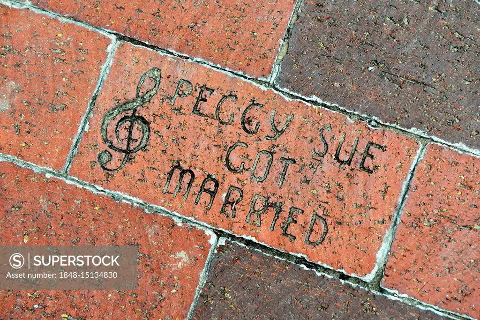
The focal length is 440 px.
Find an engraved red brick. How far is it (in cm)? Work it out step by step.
Pixel: (253, 159)
Endpoints: (94, 108), (394, 209)
Span in the image = sqrt((394 - 94)^2 + (209 - 108)^2) = 317 px
Real span: about 20.0 cm
Distance = focal length * real span / span in the image = 440 * 20.0 / 317 = 27.8 cm
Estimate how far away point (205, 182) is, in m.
0.277
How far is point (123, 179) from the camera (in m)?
0.280
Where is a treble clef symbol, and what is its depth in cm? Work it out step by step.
Pixel: (129, 121)
Endpoints: (105, 169), (156, 67)
Span in the image = sqrt((156 - 105)^2 + (169 - 67)^2) = 114 px
Real span: about 7.2 cm
Distance = focal length * real span / span in the image = 440 * 7.2 / 114 = 27.8 cm
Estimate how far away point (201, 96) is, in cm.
27.8
